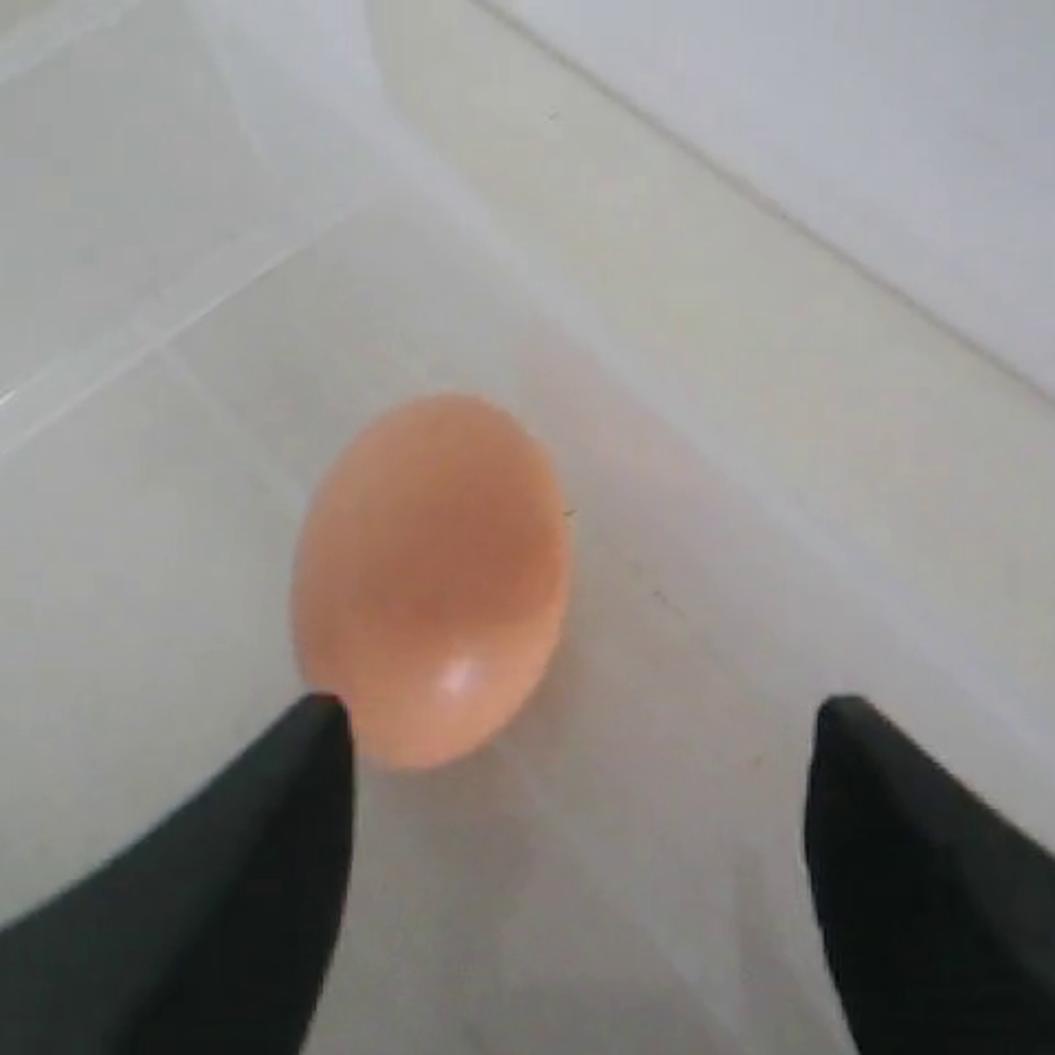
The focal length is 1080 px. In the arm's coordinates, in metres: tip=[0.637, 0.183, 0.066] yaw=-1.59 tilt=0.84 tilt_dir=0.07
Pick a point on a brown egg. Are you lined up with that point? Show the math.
Brown egg: at (434, 561)
Going straight down, the gripper lands at: (620, 862)
Gap right in the image: about -0.026 m
Gap up in the image: about 0.036 m
Image right, in the arm's axes = (cos(yaw), sin(yaw)) = (cos(-1.59), sin(-1.59)) = (-0.019, -1.000)
Image up, in the arm's axes = (-sin(yaw), cos(yaw)) = (1.000, -0.019)
Move = gap right * image right + gap up * image up = -0.026 * (-0.019, -1.000) + 0.036 * (1.000, -0.019) = (0.036, 0.025) m
Target = tip + move = (0.637, 0.183) + (0.036, 0.025) = (0.673, 0.208) m
Length of the move = sqrt(0.036^2 + 0.025^2) = 0.044 m
Lined up (within 0.02 m)? 0.044 >= 0.02, so no
